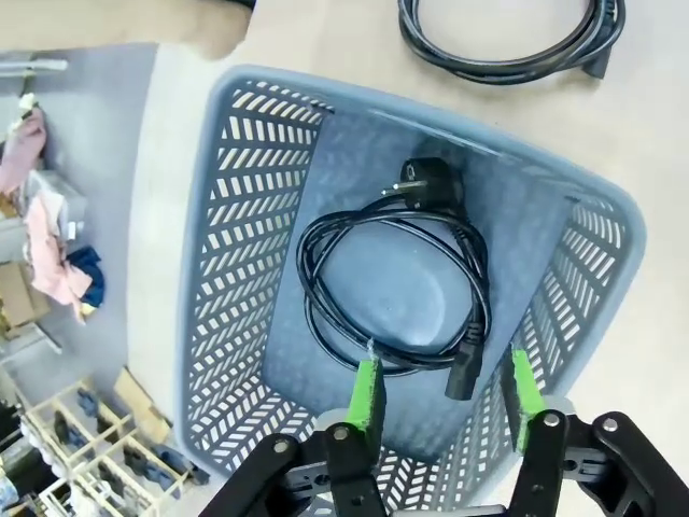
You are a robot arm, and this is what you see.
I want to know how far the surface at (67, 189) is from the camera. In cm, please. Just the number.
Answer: 183.9
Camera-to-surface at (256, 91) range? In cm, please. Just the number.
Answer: 20.1
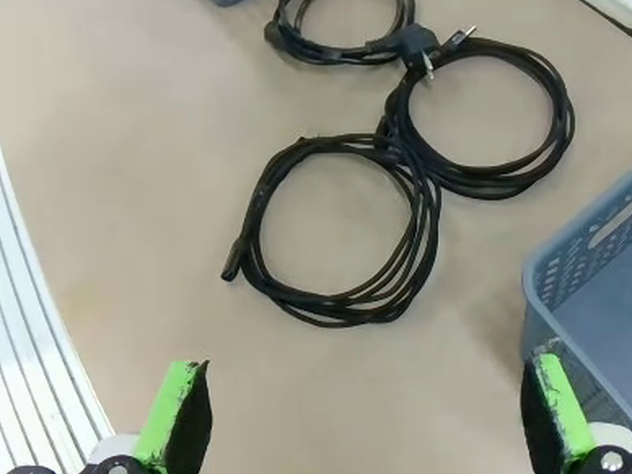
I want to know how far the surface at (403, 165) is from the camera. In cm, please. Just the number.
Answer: 48.3
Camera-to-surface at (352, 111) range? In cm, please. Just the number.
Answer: 53.2
